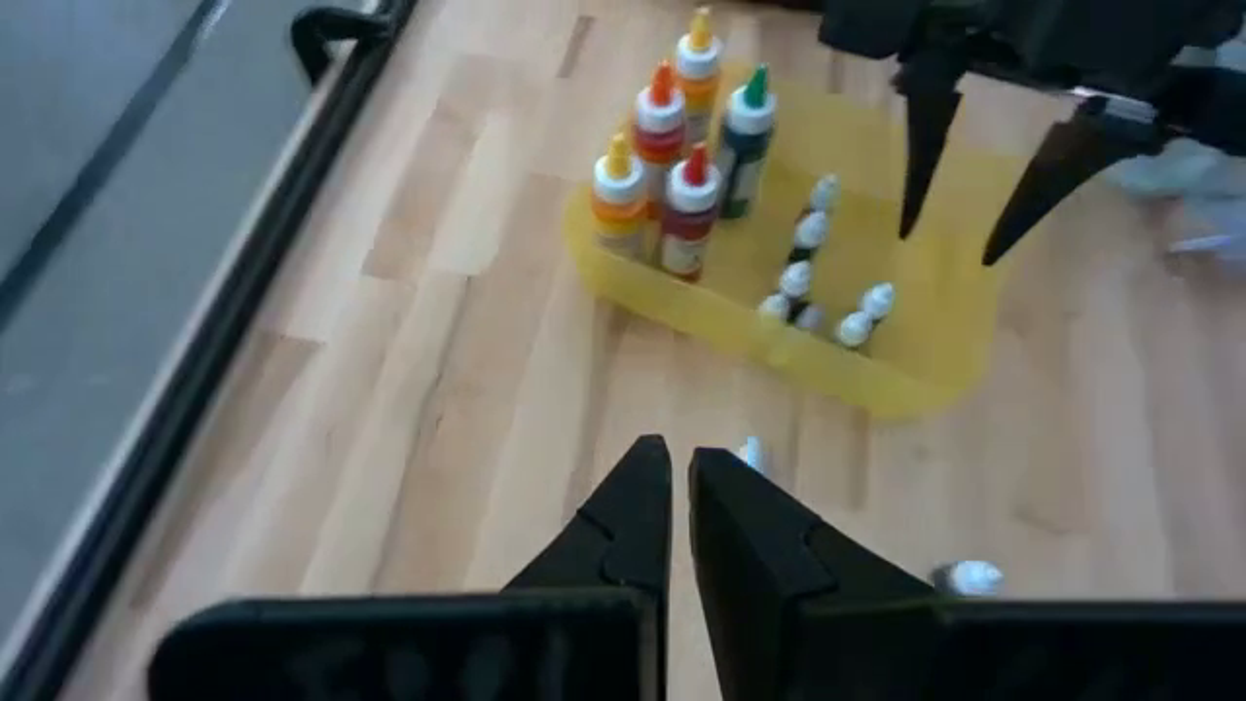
Operator: How much jaw opening does the small bottle at column 746, row 133 require? In centimetres, please. Reply in plain English.
Robot: The breadth of the small bottle at column 746, row 133 is about 3.0cm.
Operator: Depth of the yellow tray at column 888, row 370 from the viewer? In centimetres, please. Reply in plain English.
Robot: The yellow tray at column 888, row 370 is at a depth of 34.3cm.
Operator: Not the pixel distance, the real one: how far is the small bottle at column 746, row 133 from the yellow tray at column 888, row 370? In centimetres, please. Reply in plain English.
Robot: The direct distance between the small bottle at column 746, row 133 and the yellow tray at column 888, row 370 works out to 16.7cm.
Operator: Please report the distance between the lens and the small bottle at column 746, row 133. In centimetres, please. Reply in plain English.
Robot: The small bottle at column 746, row 133 appears at a camera distance of 38.8cm.
